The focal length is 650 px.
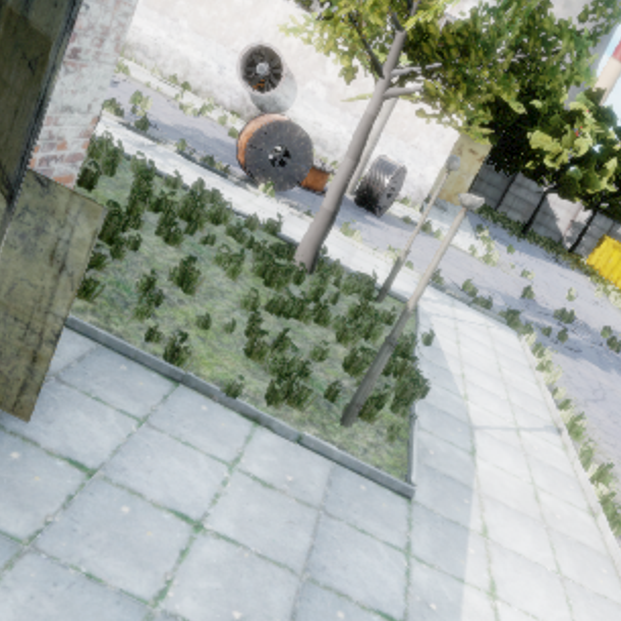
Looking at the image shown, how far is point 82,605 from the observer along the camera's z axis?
14.9ft

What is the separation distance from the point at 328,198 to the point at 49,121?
238 inches

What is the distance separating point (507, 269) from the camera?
89.7 feet

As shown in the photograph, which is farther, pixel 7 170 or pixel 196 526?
pixel 196 526

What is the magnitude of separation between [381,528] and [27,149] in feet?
16.0

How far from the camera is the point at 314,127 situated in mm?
29692

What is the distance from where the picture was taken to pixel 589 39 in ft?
36.8

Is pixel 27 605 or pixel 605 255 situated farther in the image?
pixel 605 255

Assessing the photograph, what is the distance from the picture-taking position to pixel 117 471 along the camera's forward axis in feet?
19.3

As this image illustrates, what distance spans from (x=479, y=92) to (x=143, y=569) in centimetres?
992

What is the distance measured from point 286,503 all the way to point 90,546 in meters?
2.04

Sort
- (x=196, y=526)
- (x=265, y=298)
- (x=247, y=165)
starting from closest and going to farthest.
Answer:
(x=196, y=526)
(x=265, y=298)
(x=247, y=165)

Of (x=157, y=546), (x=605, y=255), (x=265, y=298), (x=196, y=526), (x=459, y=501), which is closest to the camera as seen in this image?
(x=157, y=546)

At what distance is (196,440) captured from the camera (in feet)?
22.2

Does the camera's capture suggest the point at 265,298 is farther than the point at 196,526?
Yes

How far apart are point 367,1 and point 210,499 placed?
8.50 m

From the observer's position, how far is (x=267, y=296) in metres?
10.8

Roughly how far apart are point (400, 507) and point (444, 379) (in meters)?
4.74

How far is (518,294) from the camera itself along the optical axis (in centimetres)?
2315

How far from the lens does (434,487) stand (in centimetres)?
803

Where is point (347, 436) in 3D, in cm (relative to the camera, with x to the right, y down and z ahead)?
(50, 161, 822)

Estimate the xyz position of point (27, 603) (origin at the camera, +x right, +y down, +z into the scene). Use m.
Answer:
(-1.83, 1.92, 4.38)

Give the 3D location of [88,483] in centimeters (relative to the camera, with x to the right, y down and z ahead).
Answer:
(-183, 145, 559)
